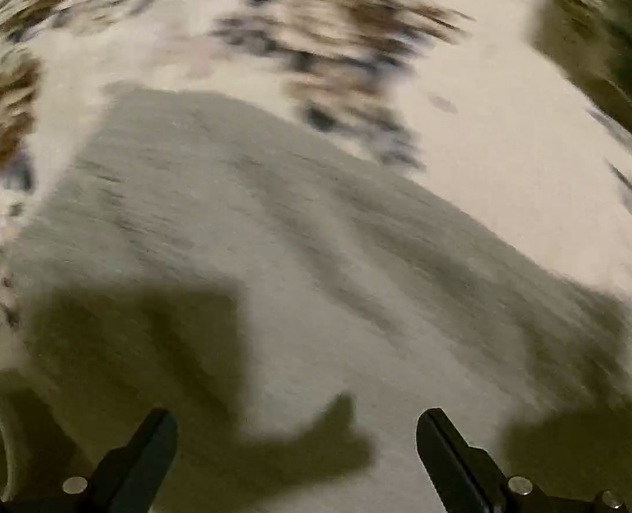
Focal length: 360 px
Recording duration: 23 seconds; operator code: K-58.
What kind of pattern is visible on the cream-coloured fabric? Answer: The cream-coloured fabric bears a floral pattern in brown and bluish-grey tones.
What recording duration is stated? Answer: 23 seconds.
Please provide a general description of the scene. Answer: A plain grey cloth is spread over a cream-coloured fabric with a floral design. Two dark gripper fingers extend into view from the bottom edge, and dark shadows fall across the cloth. The image is somewhat blurred.
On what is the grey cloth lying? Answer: The grey cloth is lying on top of a cream-coloured fabric surface.
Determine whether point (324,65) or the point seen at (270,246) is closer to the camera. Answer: The point seen at (270,246).
